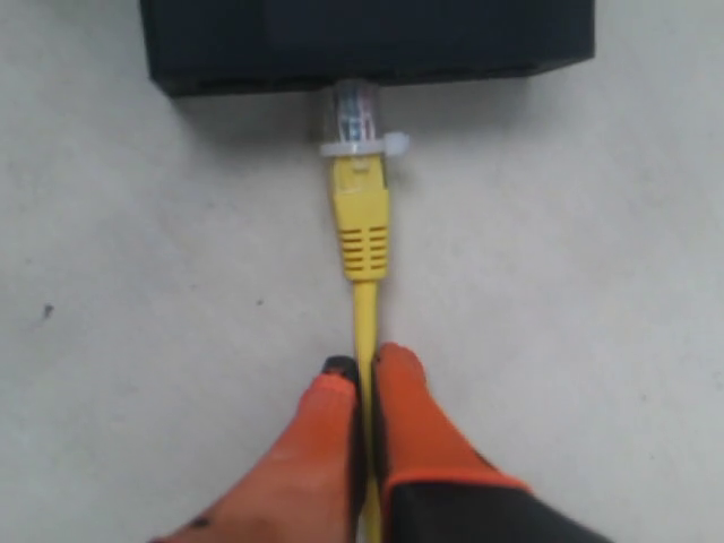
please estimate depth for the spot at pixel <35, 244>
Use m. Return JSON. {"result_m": 0.112}
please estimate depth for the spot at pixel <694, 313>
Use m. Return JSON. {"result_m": 0.148}
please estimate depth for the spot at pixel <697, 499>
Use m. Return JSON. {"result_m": 0.157}
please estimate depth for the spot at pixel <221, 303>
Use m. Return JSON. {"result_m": 0.121}
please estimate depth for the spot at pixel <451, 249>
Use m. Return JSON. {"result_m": 0.131}
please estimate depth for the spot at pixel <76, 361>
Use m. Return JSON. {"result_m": 0.116}
